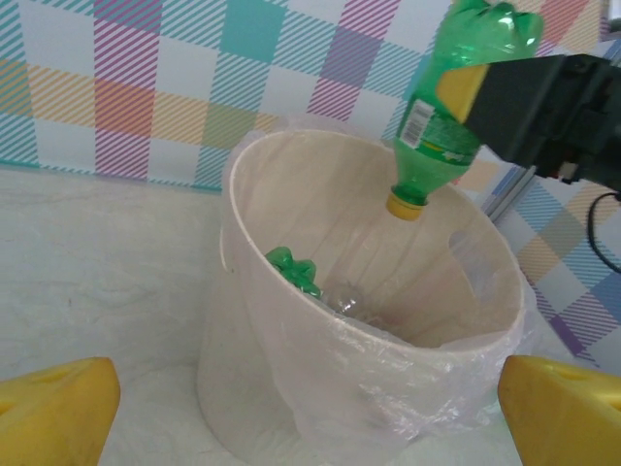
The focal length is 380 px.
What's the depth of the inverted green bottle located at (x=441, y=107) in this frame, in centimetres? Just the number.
25.4

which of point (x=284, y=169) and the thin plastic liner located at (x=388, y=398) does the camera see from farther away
point (x=284, y=169)

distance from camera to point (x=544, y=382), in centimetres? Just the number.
7.6

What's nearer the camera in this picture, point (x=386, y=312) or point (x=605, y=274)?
point (x=386, y=312)

